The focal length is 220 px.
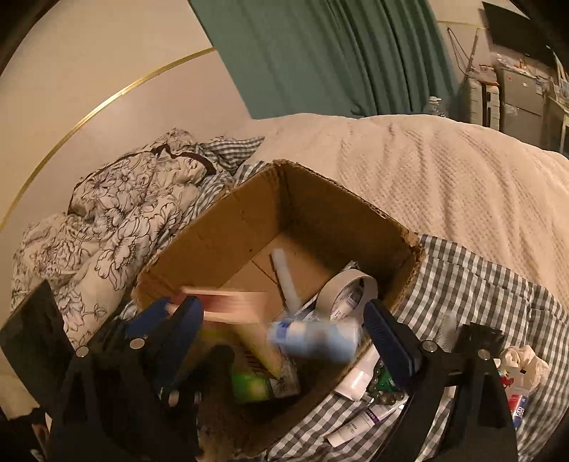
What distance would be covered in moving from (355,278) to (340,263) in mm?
95

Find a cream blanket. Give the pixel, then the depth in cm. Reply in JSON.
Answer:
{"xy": [445, 167], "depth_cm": 33.7}

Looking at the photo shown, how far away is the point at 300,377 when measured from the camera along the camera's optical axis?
205 millimetres

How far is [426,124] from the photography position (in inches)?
16.41

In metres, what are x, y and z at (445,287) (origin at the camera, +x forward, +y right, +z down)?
(0.249, 0.233, 0.071)

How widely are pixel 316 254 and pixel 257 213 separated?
0.12 metres

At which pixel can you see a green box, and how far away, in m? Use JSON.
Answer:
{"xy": [249, 387], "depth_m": 0.197}

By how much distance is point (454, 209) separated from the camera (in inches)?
11.78

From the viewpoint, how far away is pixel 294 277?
341mm

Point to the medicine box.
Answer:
[228,306]

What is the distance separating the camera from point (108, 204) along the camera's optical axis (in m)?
0.32

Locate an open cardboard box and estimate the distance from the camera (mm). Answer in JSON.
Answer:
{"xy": [231, 231], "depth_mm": 301}

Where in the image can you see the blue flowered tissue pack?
(313, 338)

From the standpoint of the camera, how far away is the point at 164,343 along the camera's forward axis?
0.227ft

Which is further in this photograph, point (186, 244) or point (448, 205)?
point (448, 205)

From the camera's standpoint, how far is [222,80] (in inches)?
32.11

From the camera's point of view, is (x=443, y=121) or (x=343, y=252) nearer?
(x=343, y=252)

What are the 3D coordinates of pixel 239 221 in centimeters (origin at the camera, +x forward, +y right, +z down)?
(30.2, -6.2, -2.4)

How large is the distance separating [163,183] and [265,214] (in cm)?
29.2

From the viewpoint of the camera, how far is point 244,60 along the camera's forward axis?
2.853ft

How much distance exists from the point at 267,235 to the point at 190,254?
142 mm

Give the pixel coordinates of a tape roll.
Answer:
(347, 291)

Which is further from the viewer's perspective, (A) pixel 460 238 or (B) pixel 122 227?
(B) pixel 122 227
